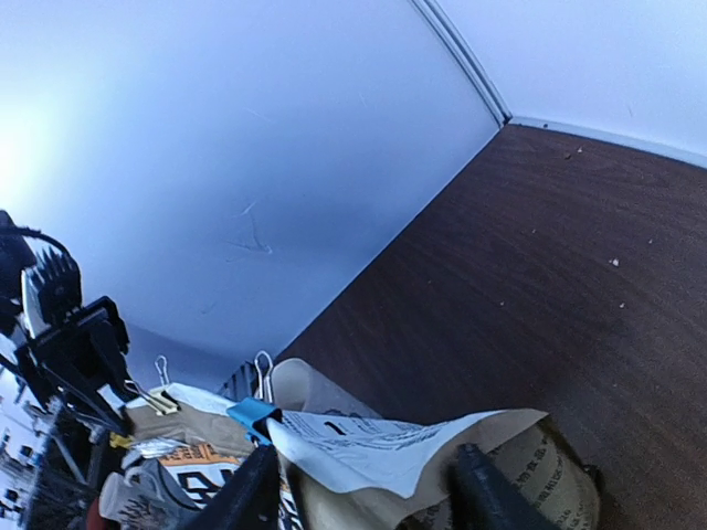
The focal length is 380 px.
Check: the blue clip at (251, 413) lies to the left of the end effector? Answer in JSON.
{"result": true}

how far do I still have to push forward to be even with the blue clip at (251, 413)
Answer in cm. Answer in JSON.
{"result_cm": 3.3}

